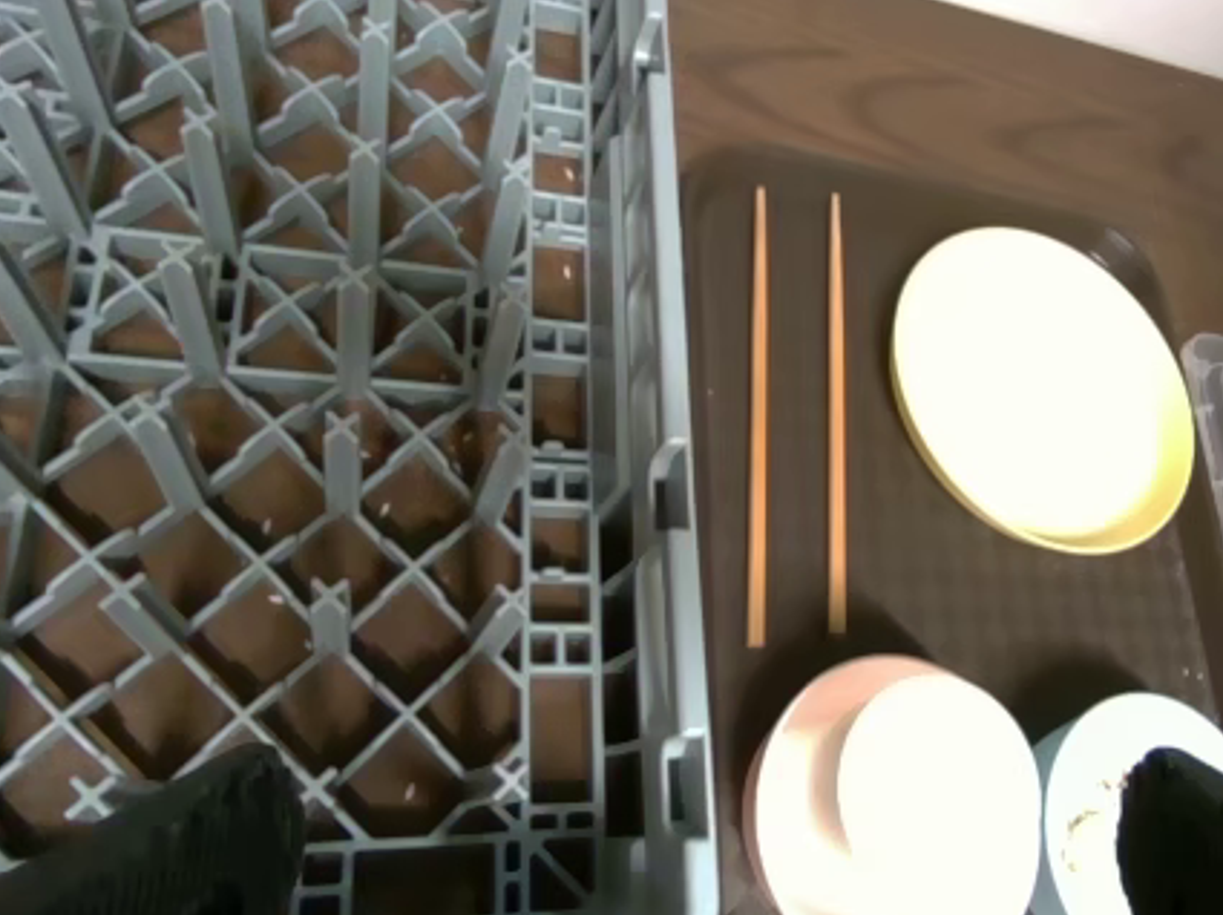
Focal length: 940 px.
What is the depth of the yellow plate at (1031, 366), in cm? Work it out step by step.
Physical size ≈ 18.4 cm
Opposite edges: (942, 245), (1138, 540)
Size in pixels = √((1138 - 942)² + (540 - 245)²) = 354 px
Depth = focal length · physical size / size in pixels = 940 · 18.4 / 354 = 48.9 cm
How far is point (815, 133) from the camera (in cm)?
52.2
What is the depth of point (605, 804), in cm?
34.7
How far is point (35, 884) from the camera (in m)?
0.068
